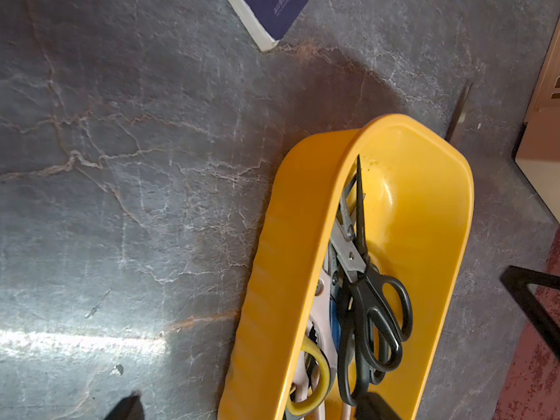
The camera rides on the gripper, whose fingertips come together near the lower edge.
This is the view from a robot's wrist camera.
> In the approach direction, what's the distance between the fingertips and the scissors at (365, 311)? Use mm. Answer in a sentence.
Along where the gripper points, the separation between its tips and the scissors at (365, 311) is 121 millimetres.
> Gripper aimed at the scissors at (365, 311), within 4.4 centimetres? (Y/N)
N.
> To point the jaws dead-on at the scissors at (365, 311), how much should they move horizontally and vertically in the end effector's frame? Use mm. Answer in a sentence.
The alignment correction needed for the scissors at (365, 311) in gripper coordinates is 83 millimetres right and 70 millimetres down.
